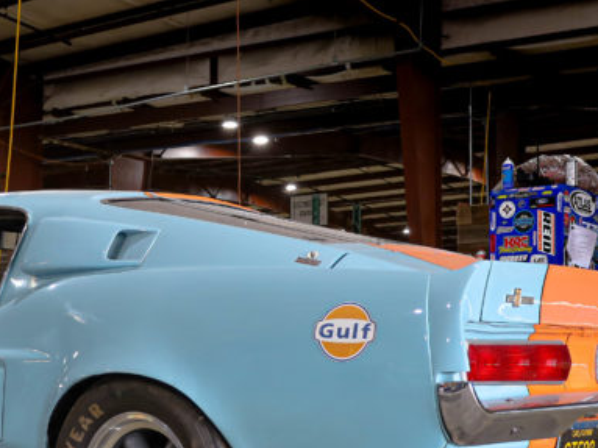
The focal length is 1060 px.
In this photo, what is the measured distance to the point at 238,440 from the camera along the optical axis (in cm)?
295

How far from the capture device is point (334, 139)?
61.2ft

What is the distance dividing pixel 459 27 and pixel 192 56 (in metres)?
3.42

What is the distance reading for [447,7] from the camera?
12.6 m

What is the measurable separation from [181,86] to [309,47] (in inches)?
76.3

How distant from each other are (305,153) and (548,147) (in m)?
3.97

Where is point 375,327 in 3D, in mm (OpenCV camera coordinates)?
(194, 268, 2781)

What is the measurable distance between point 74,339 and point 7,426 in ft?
1.39

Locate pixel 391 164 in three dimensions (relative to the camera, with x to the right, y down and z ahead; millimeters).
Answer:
(1556, -1000, 19210)

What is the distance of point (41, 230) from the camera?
3.64m

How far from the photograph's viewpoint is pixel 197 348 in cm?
303

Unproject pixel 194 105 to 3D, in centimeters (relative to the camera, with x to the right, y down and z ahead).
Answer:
(-157, -175, 1596)

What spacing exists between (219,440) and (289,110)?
1401 cm

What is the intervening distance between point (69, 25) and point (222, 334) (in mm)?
11142

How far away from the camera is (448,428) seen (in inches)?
106

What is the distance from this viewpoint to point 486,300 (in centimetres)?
280

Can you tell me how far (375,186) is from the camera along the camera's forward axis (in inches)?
921

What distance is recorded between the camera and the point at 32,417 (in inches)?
133
